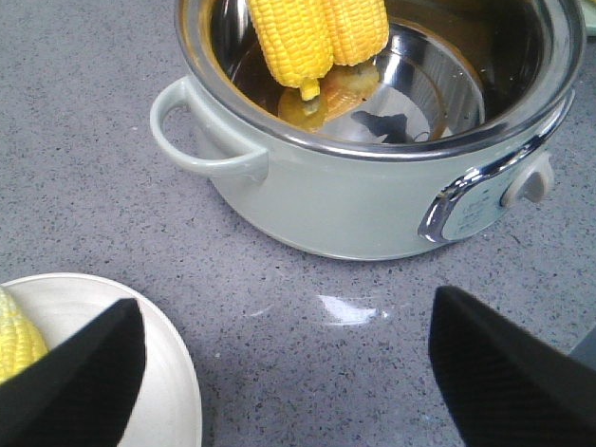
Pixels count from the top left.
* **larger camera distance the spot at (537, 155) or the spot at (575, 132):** The spot at (575, 132).
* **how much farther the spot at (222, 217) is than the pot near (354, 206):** 10.3 cm.
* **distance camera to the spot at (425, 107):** 37.6 cm.
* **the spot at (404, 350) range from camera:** 31.5 cm.
